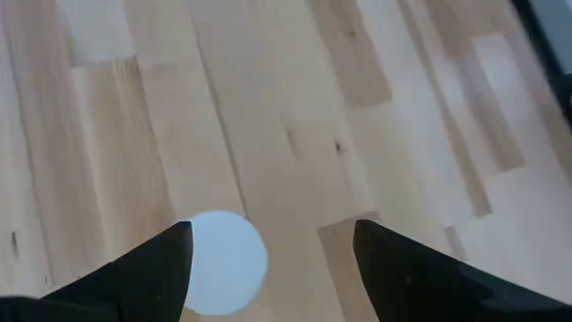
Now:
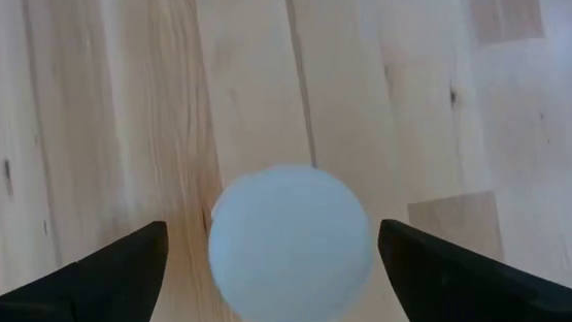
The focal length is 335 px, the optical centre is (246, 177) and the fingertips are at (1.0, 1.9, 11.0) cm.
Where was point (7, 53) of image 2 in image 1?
[11, 153]
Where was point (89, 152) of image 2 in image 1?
[76, 218]
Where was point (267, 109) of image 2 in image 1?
[205, 170]
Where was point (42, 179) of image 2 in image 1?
[42, 243]
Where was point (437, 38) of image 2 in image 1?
[321, 108]
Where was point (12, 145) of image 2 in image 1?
[17, 221]
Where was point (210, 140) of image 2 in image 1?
[166, 196]
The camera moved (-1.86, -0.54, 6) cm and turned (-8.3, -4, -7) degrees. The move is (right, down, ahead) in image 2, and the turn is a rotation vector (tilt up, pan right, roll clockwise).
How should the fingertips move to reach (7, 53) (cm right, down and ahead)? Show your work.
Match in image 1: (11, 153)
Lens distortion: small
With the camera's turn undone = (11, 153) rotated by (8.3, 4, 7) degrees = (46, 79)
Disparity in x = 46 - 7 = 39 px
Pixels from centre = 46 - 246 = -200 px
Depth = (focal length · move right - pixels from centre · move ahead) / disparity = (335 · (-1.86) - (-200) · 6) / 39 = (-623.1 - (-1200)) / 39 = 576.9 / 39 = 14.8 cm
Right of the camera ≈ -10.7 cm
Down from the camera ≈ -5.6 cm
From the fingertips = (right, down, depth) - fingertips = (-10.7, -5.6, 14.8) - (1.0, 1.9, 11.0) = (-11.7, -7.5, 3.8) cm
Between the fingers? no
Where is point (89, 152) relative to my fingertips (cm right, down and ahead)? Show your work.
Match in image 1: (76, 218)
Lens distortion: small
With the camera's turn undone = (76, 218) rotated by (8.3, 4, 7) degrees = (104, 150)
Disparity in x = 104 - 89 = 15 px
Pixels from centre = 104 - 246 = -142 px
Depth = (focal length · move right - pixels from centre · move ahead) / disparity = (335 · (-1.86) - (-142) · 6) / 15 = (-623.1 - (-852)) / 15 = 228.9 / 15 = 15.3 cm
Right of the camera = (x - centre x) · depth / focal length = (89 - 246) · 15.3 / 335 = -7.2 cm
Down from the camera = (y - centre y) · depth / focal length = (152 - 177) · 15.3 / 335 = -1.1 cm
From the fingertips = (right, down, depth) - fingertips = (-7.2, -1.1, 15.3) - (1.0, 1.9, 11.0) = (-8.2, -3.0, 4.3) cm
Between the fingers? no
